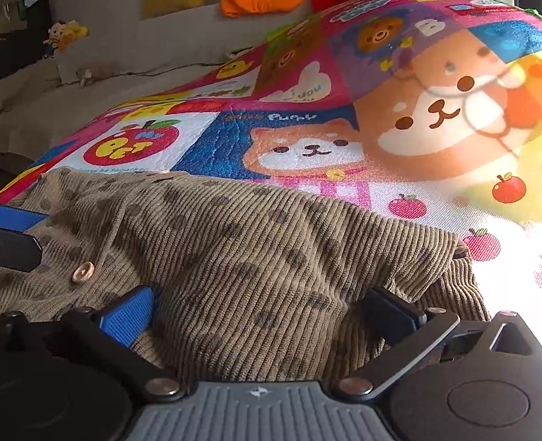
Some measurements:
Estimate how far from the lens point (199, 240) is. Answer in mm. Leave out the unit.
133
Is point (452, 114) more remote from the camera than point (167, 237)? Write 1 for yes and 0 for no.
1
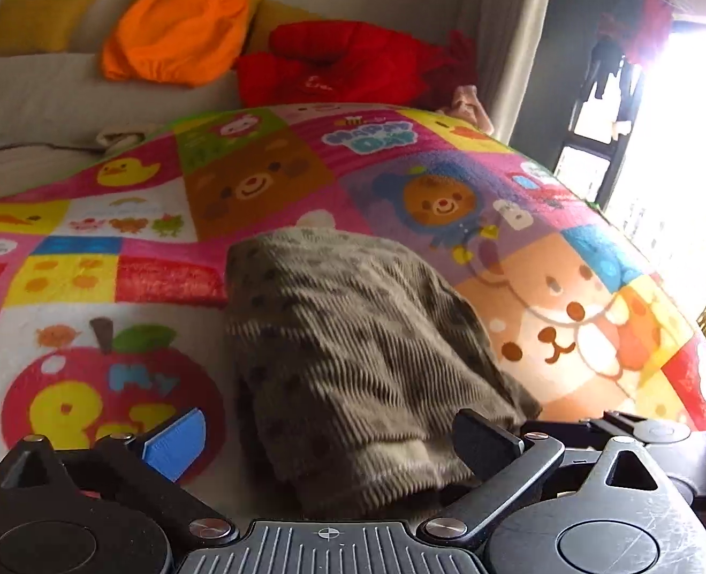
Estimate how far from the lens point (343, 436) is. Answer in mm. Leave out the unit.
149
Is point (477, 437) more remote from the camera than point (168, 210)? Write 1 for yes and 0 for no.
0
